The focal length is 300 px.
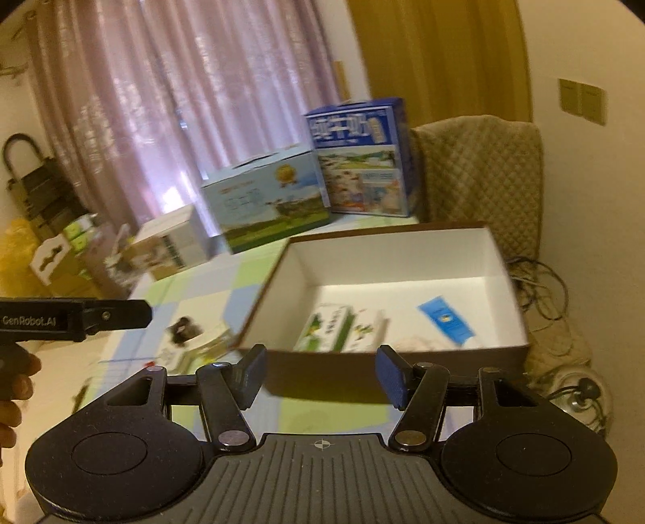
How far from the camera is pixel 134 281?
47.34 inches

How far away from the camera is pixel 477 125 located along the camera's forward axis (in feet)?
2.164

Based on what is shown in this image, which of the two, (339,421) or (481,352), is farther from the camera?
(339,421)

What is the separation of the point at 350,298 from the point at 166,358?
1.209 feet

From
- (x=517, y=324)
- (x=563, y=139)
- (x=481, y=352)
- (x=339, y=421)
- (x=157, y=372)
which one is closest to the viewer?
(x=157, y=372)

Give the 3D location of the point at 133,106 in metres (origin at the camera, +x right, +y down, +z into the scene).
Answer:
(-1.076, -0.987, 1.263)

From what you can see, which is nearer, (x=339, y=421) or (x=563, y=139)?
(x=339, y=421)

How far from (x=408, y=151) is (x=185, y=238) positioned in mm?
600

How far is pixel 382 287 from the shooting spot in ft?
1.794

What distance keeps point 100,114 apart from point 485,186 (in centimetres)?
199.9

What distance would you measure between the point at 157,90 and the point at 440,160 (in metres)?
1.485

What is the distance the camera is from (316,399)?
0.402 m

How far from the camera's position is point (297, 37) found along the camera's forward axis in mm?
1127

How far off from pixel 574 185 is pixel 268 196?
83.2 centimetres

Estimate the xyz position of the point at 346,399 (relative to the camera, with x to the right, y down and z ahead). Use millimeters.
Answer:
(32, 161, 383)

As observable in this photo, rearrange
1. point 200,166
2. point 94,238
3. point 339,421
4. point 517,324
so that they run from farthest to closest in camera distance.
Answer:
point 200,166, point 94,238, point 339,421, point 517,324

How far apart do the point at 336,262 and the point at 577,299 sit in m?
0.758

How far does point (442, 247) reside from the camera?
476mm

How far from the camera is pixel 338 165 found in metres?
0.703

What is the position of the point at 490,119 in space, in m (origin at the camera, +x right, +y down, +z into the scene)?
(0.463, -0.441, 0.649)

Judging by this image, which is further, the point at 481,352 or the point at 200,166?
the point at 200,166

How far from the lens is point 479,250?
460mm

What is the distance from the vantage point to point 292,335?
0.507 m
